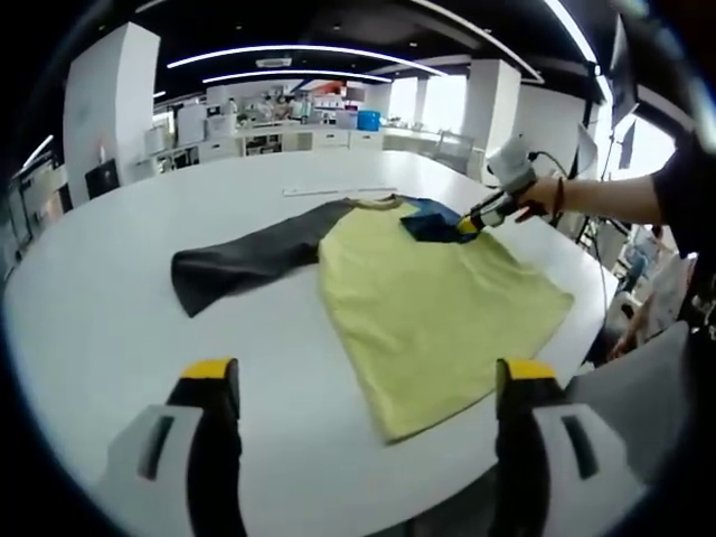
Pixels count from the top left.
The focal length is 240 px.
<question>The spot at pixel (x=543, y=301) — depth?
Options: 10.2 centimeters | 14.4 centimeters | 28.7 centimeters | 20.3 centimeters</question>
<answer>28.7 centimeters</answer>
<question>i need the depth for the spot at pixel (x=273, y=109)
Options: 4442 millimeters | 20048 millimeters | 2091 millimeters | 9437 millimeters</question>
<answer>4442 millimeters</answer>
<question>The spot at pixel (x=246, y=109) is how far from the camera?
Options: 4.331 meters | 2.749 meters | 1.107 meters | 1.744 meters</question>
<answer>4.331 meters</answer>
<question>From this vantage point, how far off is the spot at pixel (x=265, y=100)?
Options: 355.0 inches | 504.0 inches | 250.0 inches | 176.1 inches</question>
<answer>176.1 inches</answer>
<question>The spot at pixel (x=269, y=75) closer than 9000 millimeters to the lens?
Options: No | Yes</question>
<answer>Yes</answer>
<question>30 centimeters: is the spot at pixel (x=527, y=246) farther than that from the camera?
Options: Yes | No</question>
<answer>Yes</answer>
